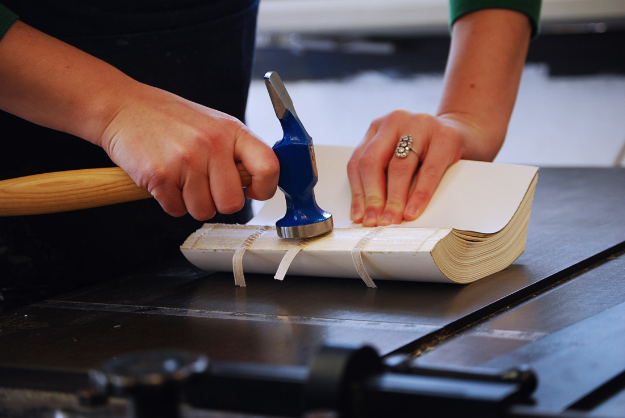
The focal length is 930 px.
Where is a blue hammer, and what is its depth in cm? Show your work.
Location: (296, 170)
Edges: (276, 72), (307, 237)
Span in the image = sqrt((307 - 276)^2 + (237 - 72)^2) = 168 px
Actual span: about 10.3 cm
Distance from the camera = focal length * actual span / span in the image = 930 * 10.3 / 168 = 57.0 cm
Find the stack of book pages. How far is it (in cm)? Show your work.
Location: (391, 253)
Edges: (183, 253), (528, 216)
Span in the image = sqrt((528 - 183)^2 + (253 - 216)^2) = 347 px
Actual span: about 21.7 cm
Distance from the camera = focal length * actual span / span in the image = 930 * 21.7 / 347 = 58.2 cm
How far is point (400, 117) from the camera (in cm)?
65.6
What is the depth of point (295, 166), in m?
0.566
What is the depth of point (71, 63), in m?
0.535
